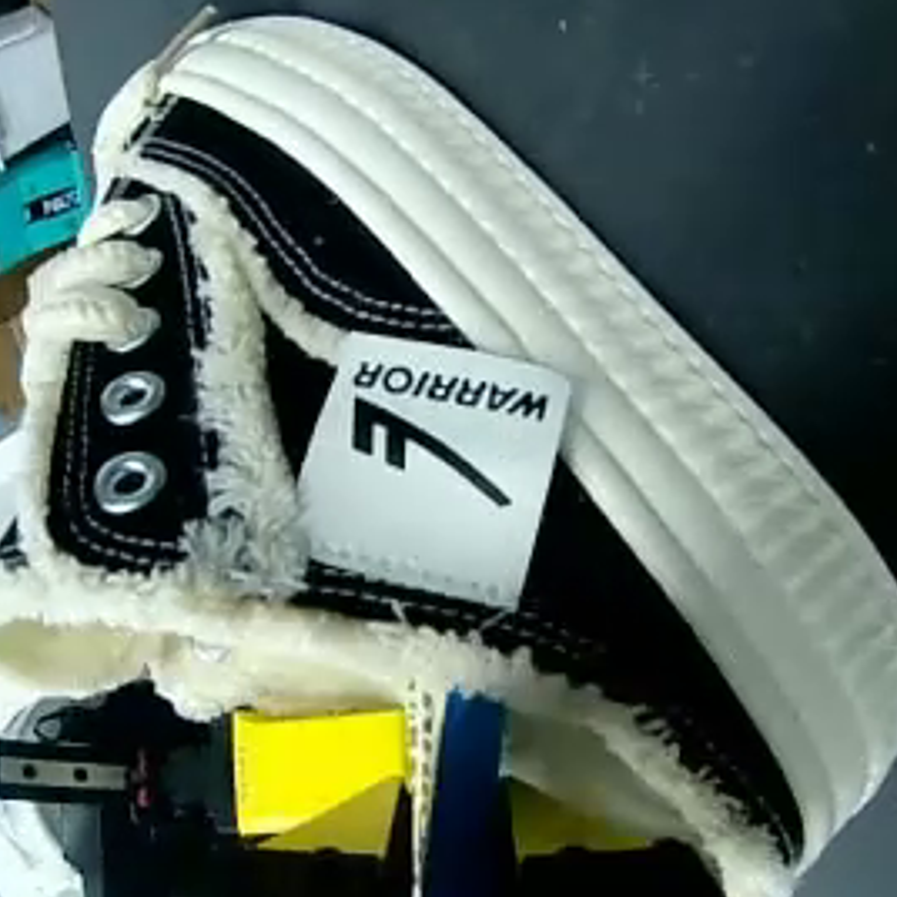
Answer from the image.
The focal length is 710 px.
Edge to edge, the white tag at (433, 446) spans 3.5 centimeters.
The white tag at (433, 446) appears at a camera distance of 9.8 centimeters.
